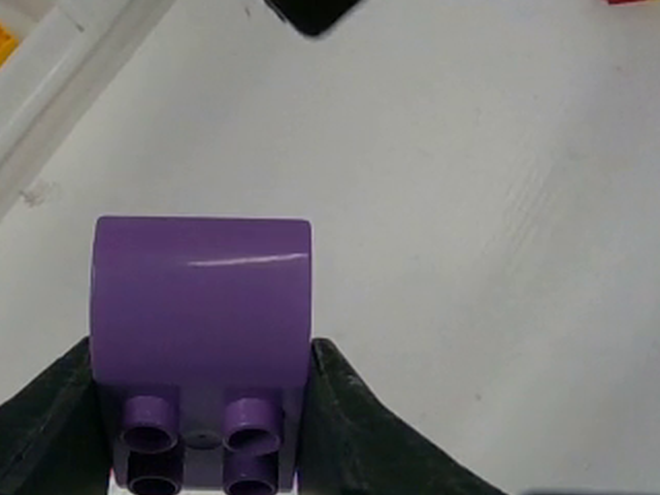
Considering only width, is the purple curved plastic brick at (199, 300) narrow enough to pass between fingers opened to 70 mm? Answer: yes
hey, quick one: which side does the purple curved plastic brick at (199, 300) need to scoot toward to be centred horizontally in the picture? Answer: right
